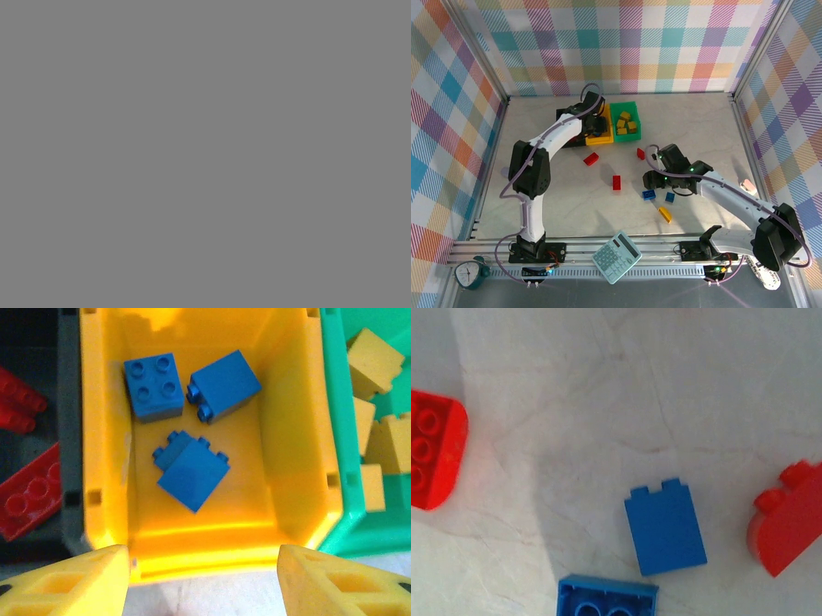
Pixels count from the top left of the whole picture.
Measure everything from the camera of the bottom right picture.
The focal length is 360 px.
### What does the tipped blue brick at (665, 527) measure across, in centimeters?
3.2 centimeters.

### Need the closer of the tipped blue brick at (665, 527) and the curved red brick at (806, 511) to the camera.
The curved red brick.

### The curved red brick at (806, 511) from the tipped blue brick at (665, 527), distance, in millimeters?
59 millimeters.

